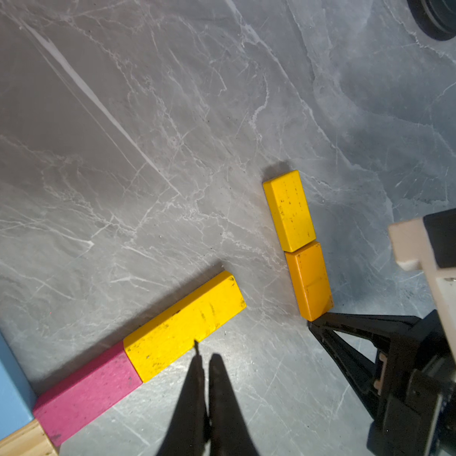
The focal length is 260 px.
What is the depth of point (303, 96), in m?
0.229
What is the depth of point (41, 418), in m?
0.159
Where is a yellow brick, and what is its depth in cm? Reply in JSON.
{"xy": [195, 317], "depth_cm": 19.0}
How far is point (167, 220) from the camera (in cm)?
19.2
